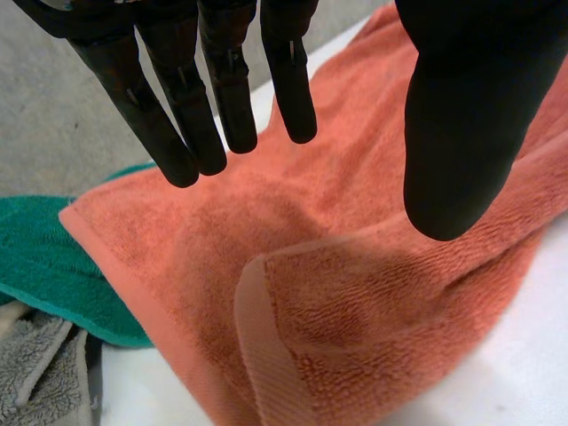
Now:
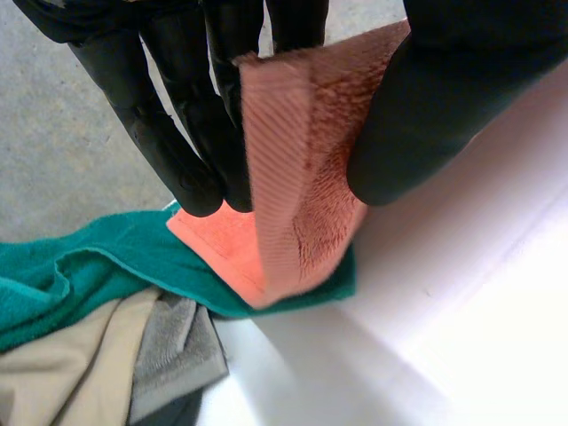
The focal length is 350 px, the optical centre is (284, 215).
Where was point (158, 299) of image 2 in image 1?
[22, 318]
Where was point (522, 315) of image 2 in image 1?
[534, 381]
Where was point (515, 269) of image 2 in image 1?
[519, 302]
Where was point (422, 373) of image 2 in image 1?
out of view
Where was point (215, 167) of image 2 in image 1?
moved
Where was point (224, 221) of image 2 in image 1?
[133, 213]
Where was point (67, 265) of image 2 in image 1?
out of view
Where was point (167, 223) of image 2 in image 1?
[59, 213]
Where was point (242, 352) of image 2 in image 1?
[123, 403]
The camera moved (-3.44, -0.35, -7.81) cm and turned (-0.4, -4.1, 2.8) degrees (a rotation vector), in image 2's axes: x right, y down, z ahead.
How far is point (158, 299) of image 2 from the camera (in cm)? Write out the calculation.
In image 1: (22, 318)
Lens distortion: small
With the camera's turn undone = (22, 318) rotated by (0.4, 4.1, -2.8) degrees = (65, 322)
Disparity in x = 65 − 158 = -93 px
Pixels from centre = 65 − 284 = -219 px
Depth = (focal length × move right − pixels from centre × move ahead) ÷ disparity = (350 × (-3.44) − (-219) × (-7.81)) ÷ (-93) = (-1204 − 1710.39) ÷ (-93) = -2914.39 ÷ (-93) = 31.3 cm
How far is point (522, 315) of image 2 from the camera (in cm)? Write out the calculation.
In image 1: (534, 381)
Lens distortion: small
With the camera's turn undone = (534, 381) rotated by (0.4, 4.1, -2.8) degrees = (581, 374)
Disparity in x = 581 − 522 = 59 px
Pixels from centre = 581 − 284 = 297 px
Depth = (focal length × move right − pixels from centre × move ahead) ÷ disparity = (350 × (-3.44) − 297 × (-7.81)) ÷ 59 = (-1204 − (-2319.57)) ÷ 59 = 1115.57 ÷ 59 = 18.9 cm
